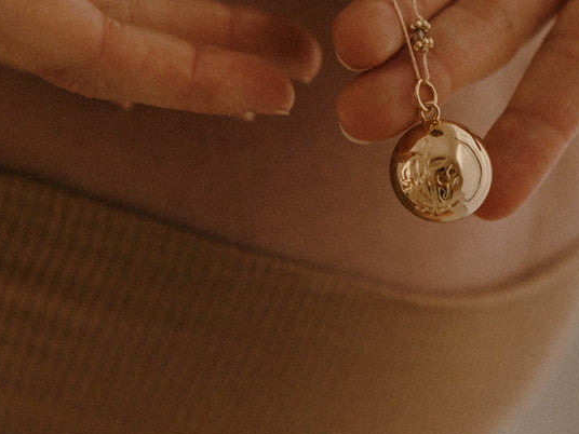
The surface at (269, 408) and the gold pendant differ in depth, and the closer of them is the gold pendant.
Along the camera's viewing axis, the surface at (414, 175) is 0.29 metres out.
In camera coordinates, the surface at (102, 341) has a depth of 0.32 metres.
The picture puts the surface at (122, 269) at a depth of 0.32 metres.
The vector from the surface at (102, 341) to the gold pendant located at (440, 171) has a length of 0.09 metres.
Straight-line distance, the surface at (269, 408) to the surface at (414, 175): 0.08 metres.
